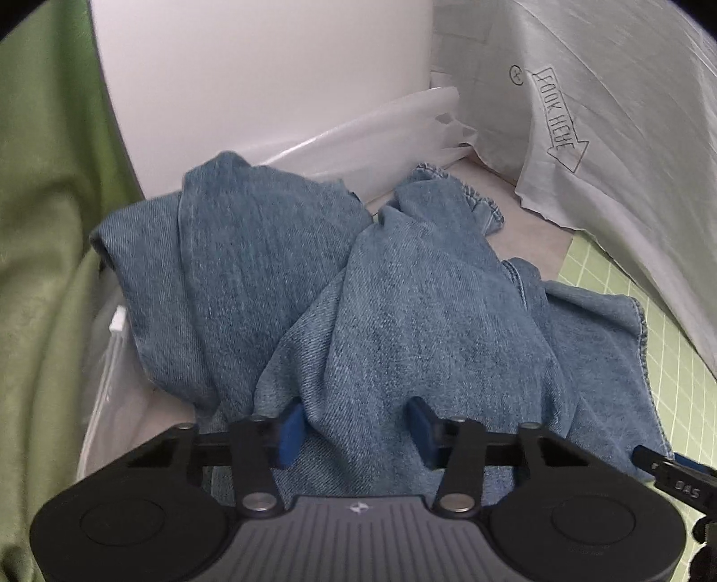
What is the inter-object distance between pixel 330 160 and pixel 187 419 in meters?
0.220

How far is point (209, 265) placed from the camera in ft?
0.490

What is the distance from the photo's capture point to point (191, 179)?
15.4cm

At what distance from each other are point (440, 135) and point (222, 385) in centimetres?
34.8

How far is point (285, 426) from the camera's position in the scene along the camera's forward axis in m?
0.102

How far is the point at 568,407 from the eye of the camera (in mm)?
186

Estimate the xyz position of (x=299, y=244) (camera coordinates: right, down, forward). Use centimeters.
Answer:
(-3.1, -4.5, 17.0)

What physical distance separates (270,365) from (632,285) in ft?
1.415

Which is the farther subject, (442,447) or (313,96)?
(313,96)

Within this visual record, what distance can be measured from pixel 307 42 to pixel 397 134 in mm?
128

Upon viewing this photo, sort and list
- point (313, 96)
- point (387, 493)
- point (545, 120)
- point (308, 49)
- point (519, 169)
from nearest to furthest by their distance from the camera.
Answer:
point (387, 493) < point (308, 49) < point (313, 96) < point (545, 120) < point (519, 169)

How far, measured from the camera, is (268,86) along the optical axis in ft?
0.651

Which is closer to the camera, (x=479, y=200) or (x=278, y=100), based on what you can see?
(x=278, y=100)

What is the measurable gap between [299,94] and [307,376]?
0.231 meters

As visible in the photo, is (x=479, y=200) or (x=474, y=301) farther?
(x=479, y=200)

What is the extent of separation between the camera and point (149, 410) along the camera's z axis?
18.7 centimetres

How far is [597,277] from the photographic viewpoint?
1.035 ft

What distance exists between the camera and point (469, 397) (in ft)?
0.525

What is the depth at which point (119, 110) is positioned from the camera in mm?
128

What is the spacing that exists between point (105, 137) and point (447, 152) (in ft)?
1.158

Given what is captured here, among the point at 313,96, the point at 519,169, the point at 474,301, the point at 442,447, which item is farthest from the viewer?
the point at 519,169

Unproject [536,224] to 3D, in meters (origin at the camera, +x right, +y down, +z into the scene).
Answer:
(0.208, -0.124, 0.345)

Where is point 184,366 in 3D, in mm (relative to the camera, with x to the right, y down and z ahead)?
(-87, 18, 150)
